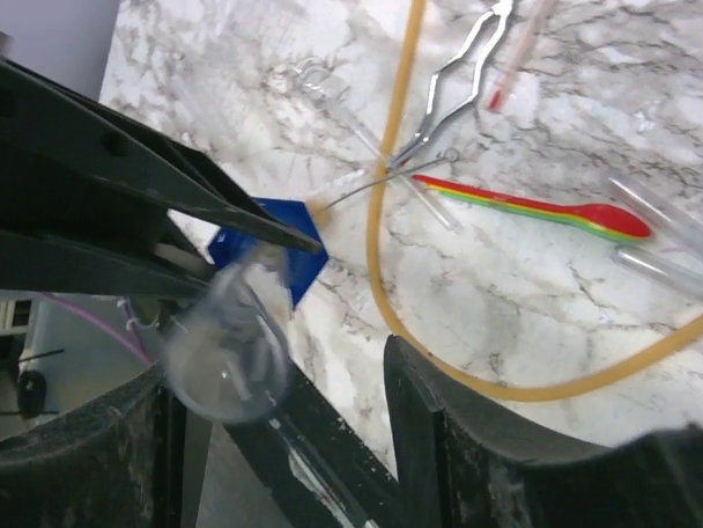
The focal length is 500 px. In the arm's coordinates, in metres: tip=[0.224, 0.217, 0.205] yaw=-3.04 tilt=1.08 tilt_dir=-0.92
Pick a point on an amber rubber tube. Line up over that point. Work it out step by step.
Amber rubber tube: pixel (697, 329)
Spot straight below the gripper: (543, 307)
Gap right in the picture ≈ 0.073 m
Gap up in the picture ≈ -0.007 m
Picture right, in the arm's axes = (cos(yaw), sin(yaw)) = (cos(-3.04), sin(-3.04)) = (-0.995, -0.101)
Picture up, in the arm's axes = (-sin(yaw), cos(yaw)) = (0.101, -0.995)
Move = gap right × picture right + gap up × picture up = 0.073 × (-0.995, -0.101) + (-0.007) × (0.101, -0.995) = (-0.073, 0.000) m
New position = tip + move = (0.224, 0.217) + (-0.073, 0.000) = (0.151, 0.217) m
Length of the move = √((-0.073)² + 0.000²) = 0.073 m
Lined up before the move (within 0.02 m)? 0.073 ≥ 0.02, so no
